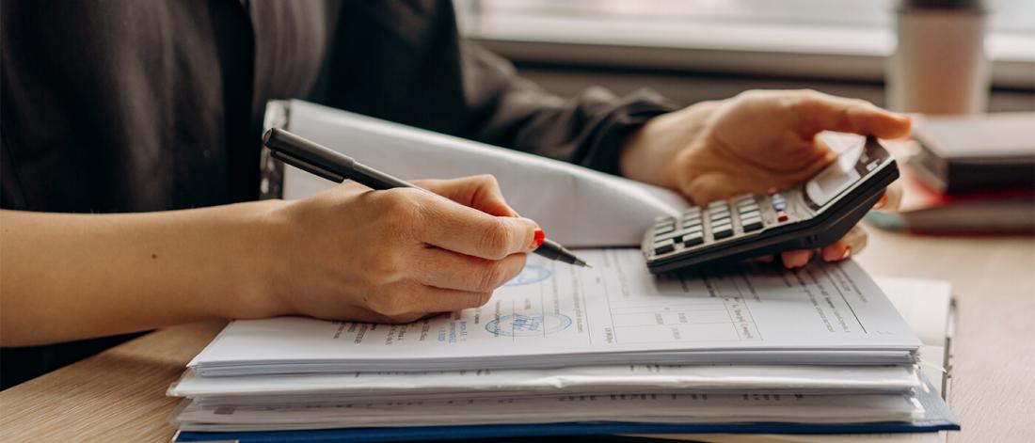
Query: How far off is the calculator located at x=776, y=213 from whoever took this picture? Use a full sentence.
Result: The scene depth at the calculator located at x=776, y=213 is 65.4 centimetres.
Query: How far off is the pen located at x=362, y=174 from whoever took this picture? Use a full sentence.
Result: The scene depth at the pen located at x=362, y=174 is 60.0 centimetres.
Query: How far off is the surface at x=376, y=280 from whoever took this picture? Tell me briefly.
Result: The scene depth at the surface at x=376, y=280 is 57.3 centimetres.
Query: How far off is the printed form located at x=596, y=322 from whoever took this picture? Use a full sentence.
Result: The scene depth at the printed form located at x=596, y=322 is 58.4 centimetres.
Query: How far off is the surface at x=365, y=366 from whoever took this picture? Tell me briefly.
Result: The scene depth at the surface at x=365, y=366 is 54.7 centimetres.
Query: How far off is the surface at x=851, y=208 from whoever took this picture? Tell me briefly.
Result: The scene depth at the surface at x=851, y=208 is 62.5 centimetres.
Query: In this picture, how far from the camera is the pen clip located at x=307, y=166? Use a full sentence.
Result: In this image, the depth of the pen clip located at x=307, y=166 is roughly 59.4 centimetres.
